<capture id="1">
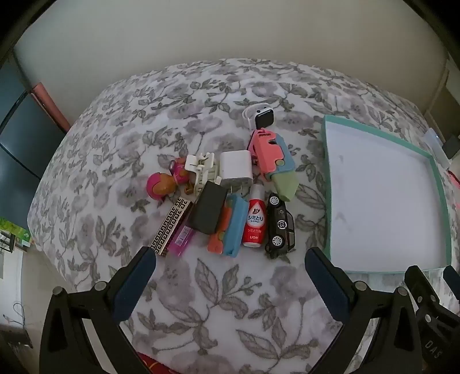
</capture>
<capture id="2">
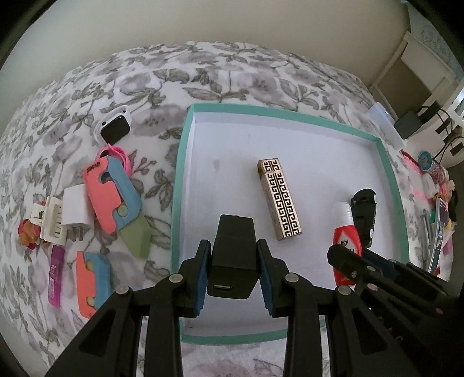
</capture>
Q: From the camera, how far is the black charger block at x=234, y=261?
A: around 9.5 centimetres
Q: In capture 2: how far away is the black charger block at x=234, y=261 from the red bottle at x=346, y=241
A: around 9.8 centimetres
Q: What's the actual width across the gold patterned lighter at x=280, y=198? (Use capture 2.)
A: around 2.3 centimetres
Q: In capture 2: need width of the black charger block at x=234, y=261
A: around 2.7 centimetres
